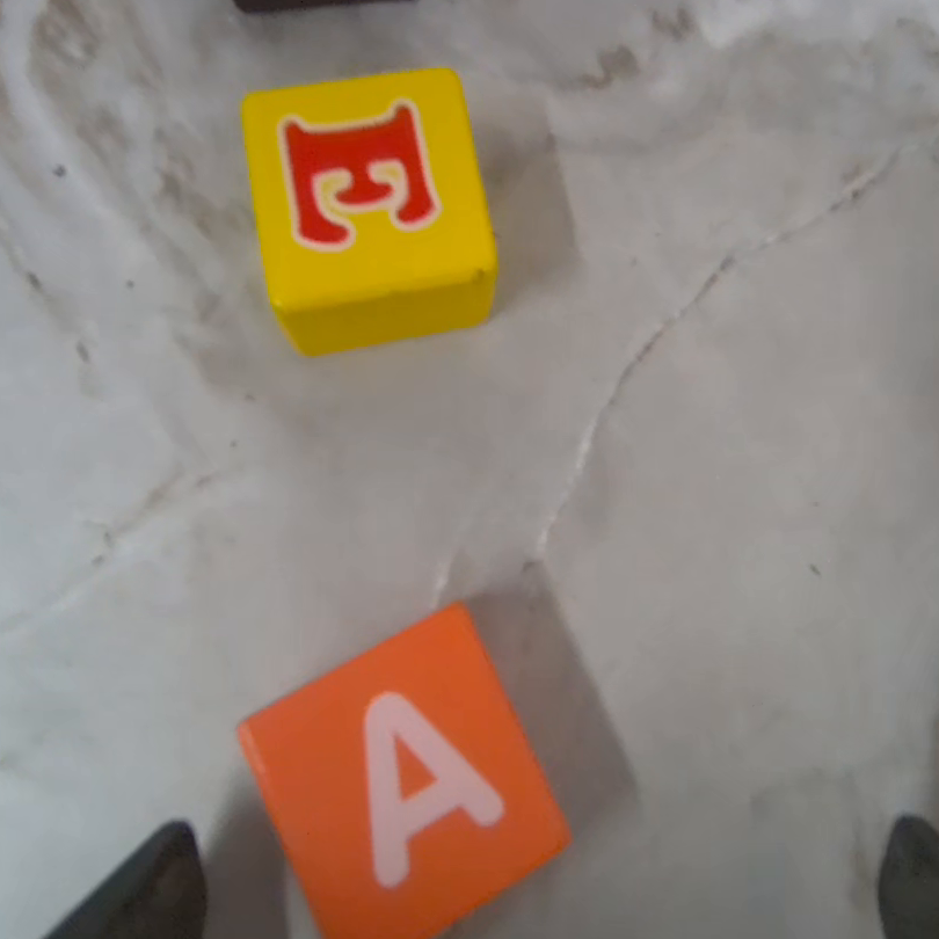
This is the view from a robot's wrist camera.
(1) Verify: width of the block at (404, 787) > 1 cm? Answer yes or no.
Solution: yes
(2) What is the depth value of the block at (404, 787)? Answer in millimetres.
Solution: 89 mm
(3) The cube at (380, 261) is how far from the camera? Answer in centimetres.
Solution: 9.6 cm
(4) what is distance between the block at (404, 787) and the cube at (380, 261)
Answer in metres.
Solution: 0.058 m
